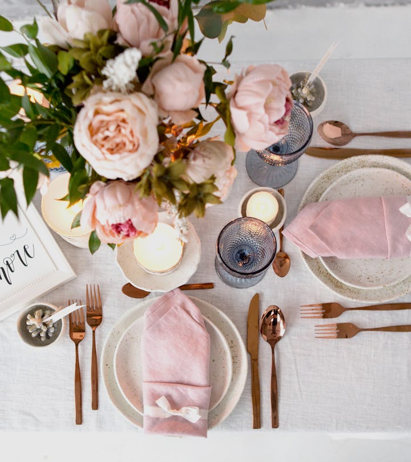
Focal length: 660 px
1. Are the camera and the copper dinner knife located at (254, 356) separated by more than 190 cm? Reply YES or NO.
NO
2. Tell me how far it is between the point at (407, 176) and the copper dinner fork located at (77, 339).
approx 65.3 cm
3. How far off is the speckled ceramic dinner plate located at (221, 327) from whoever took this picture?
Looks like 116.6 cm.
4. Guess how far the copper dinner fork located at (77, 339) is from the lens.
About 116.6 cm from the camera.
